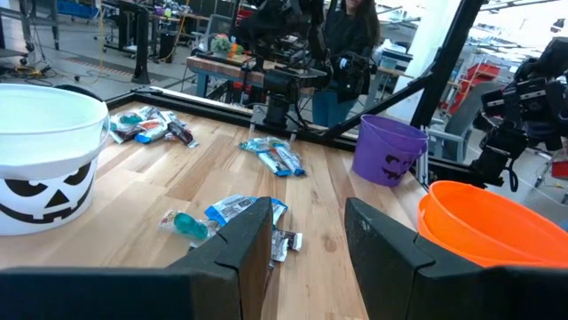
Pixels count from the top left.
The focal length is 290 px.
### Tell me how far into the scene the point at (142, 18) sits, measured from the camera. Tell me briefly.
Approximately 4.007 meters.

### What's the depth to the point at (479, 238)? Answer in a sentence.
It's roughly 0.261 meters from the lens.

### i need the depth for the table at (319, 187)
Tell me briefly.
Roughly 0.539 meters from the viewpoint.

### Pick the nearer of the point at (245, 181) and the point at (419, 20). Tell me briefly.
The point at (245, 181), it seems.

